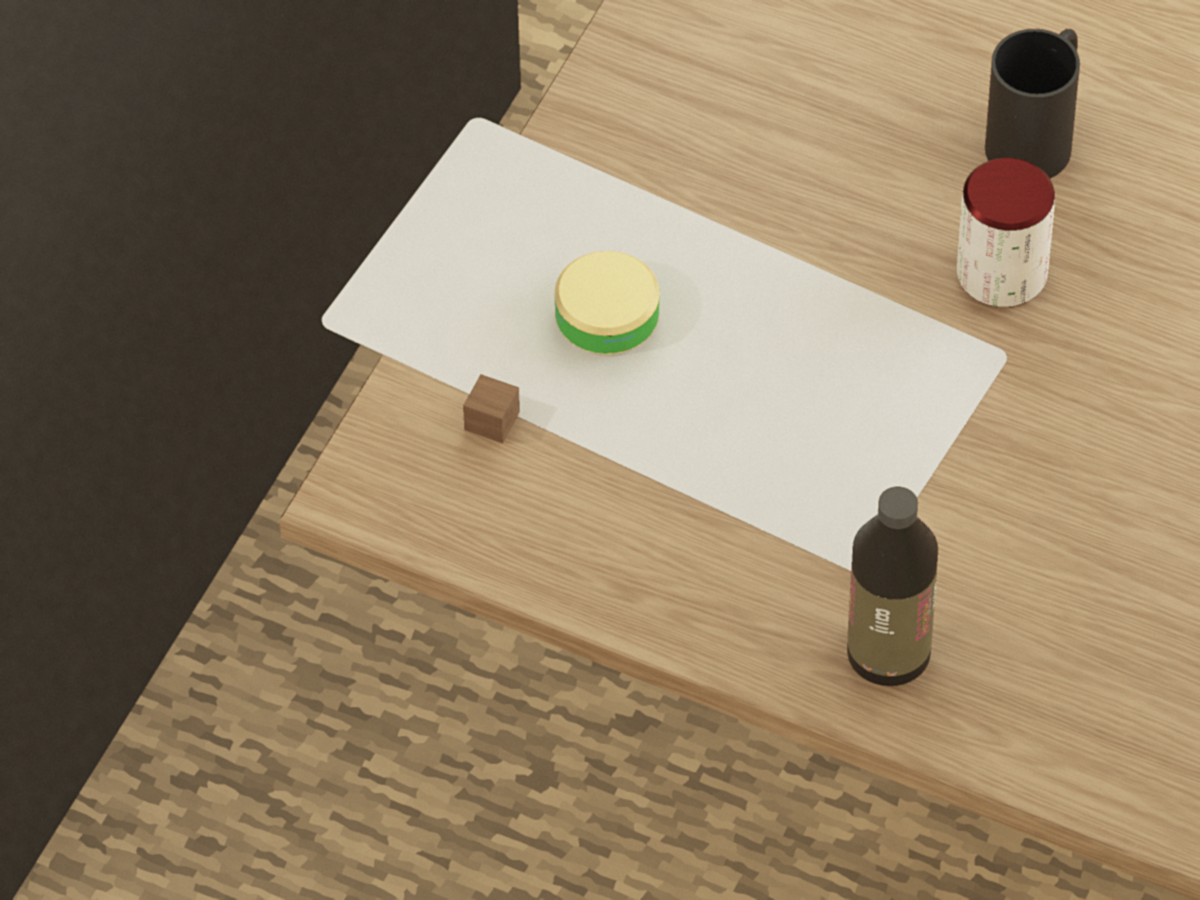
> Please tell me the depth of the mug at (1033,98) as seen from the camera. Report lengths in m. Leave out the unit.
4.29
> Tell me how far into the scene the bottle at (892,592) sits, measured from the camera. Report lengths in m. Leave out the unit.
3.98
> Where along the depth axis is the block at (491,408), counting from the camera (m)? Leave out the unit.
4.21
